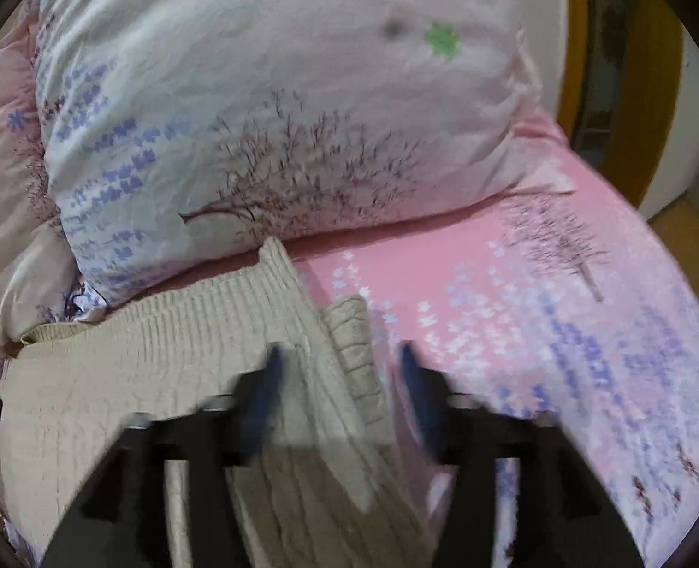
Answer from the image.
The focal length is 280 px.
[request] Distance of the pink sheet at (551, 324) relative to the sleeve at (352, 343)? A rough figure will do. Don't use digits.
[reply] One hundred twenty-one millimetres
[request] How much further from the camera does the spot at pixel (224, 318) appear to be than the sleeve at (352, 343)? A rough figure will do. Don't use digits.
[reply] Twenty-six millimetres
[request] Find the distance between the spot at pixel (120, 273) and the sweater at (136, 375). A rough figure will do. Don't use digits.
[reply] Seventy-three millimetres
[request] How far would I have to move to get from the spot at pixel (224, 318) to the spot at pixel (290, 241) in a straight line? A rough figure will do. Don't use digits.
[reply] Seventy-three millimetres
[request] Let me check the distance from the spot at pixel (403, 120) to the spot at pixel (437, 127). A rough figure will do. Don't use digits.
[reply] Twenty-one millimetres
[request] Distance, the spot at pixel (582, 316) to the spot at pixel (498, 318)? A rough figure will do. Don't use digits.
[reply] Sixty-six millimetres
[request] I need to know: is the pink sheet at (551, 324) over 200 millimetres from the camera? True or false?
[reply] False
[request] Has the sweater at (136, 375) got more than 300 millimetres of space between it and the camera? True or false?
[reply] False
